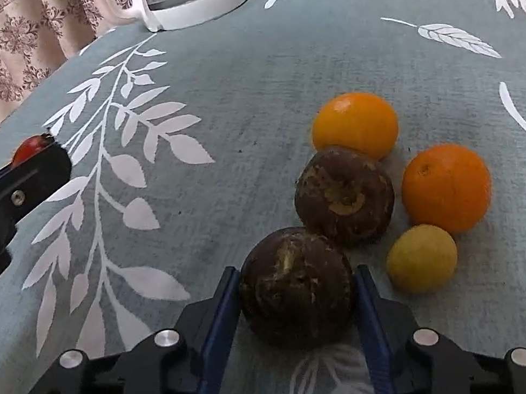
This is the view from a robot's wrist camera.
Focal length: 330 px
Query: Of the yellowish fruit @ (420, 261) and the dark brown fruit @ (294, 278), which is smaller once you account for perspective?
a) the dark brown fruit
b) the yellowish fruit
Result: b
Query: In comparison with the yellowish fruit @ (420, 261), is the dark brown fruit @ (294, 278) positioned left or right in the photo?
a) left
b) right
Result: a
